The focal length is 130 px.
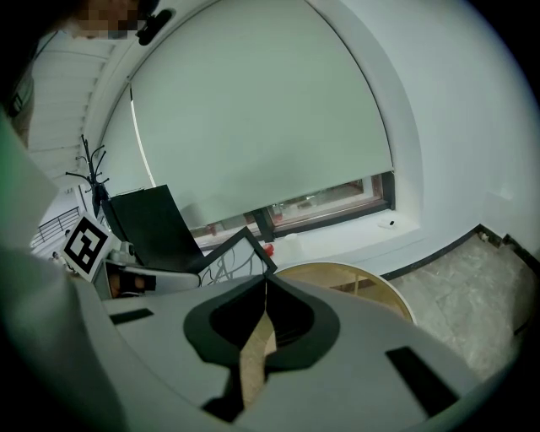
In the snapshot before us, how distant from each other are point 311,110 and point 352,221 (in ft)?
2.315

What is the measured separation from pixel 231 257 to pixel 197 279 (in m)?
0.070

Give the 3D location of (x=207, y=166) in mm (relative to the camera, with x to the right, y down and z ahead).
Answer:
(-392, -312, 746)

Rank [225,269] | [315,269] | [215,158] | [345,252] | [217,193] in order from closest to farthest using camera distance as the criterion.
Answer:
[225,269]
[315,269]
[345,252]
[215,158]
[217,193]

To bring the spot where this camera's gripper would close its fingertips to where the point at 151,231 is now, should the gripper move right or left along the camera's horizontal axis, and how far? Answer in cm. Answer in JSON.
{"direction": "left", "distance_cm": 57.1}

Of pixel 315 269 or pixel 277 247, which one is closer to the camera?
pixel 315 269

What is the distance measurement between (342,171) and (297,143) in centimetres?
27.8

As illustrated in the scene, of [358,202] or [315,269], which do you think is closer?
[315,269]

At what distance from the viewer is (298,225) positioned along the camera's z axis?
898mm

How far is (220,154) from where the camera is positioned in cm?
70.1

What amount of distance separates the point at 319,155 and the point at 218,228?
1.195 m

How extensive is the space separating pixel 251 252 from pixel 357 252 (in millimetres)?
589

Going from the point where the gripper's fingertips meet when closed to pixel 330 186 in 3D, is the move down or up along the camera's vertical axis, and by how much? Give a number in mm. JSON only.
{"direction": "up", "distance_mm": 208}

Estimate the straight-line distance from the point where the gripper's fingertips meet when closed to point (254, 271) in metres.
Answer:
0.141

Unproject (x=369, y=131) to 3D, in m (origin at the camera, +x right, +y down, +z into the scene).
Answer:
(0.522, -0.441, 0.496)

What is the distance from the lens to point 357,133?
51.8 cm

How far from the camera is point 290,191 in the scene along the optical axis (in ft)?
2.317

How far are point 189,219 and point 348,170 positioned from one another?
1.161 m

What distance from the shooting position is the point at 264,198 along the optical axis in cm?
75.5

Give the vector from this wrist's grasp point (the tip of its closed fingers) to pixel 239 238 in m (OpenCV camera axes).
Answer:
(-0.049, -0.010, 0.127)

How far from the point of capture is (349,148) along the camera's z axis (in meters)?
0.557

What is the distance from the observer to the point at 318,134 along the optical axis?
565 mm

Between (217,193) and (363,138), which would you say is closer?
(363,138)

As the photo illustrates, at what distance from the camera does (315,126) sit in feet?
1.812

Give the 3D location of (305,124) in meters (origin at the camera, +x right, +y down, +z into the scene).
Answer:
(0.181, -0.462, 0.559)

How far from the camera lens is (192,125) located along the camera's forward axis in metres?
0.654

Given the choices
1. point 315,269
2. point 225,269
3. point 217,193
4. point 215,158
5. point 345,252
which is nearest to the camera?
point 225,269
